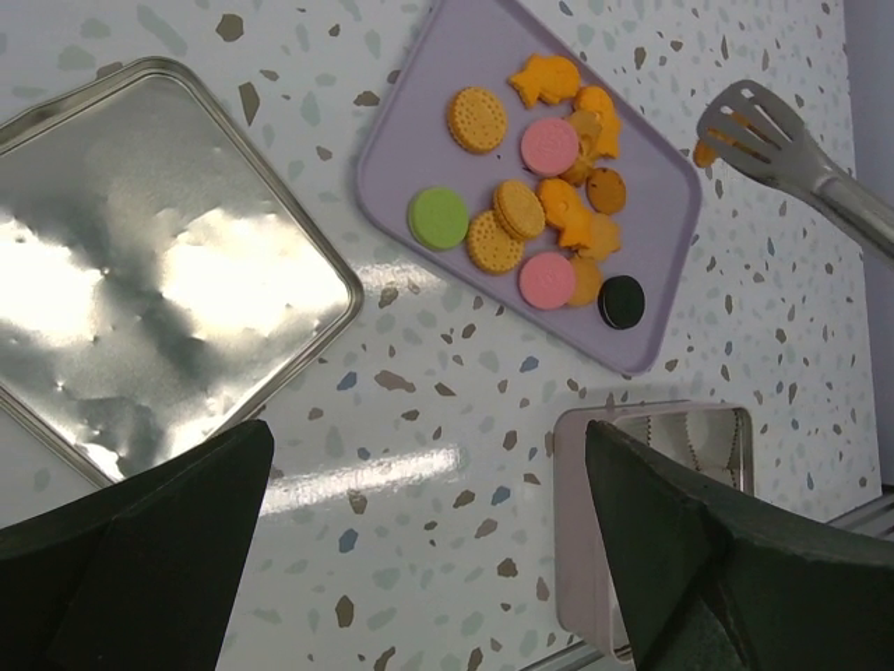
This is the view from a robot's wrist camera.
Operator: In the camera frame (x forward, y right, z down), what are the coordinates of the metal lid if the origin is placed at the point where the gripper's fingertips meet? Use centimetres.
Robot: 15.2, -16.6, -6.5
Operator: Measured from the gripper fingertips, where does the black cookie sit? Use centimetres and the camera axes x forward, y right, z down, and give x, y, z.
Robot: 31.4, 14.7, -5.6
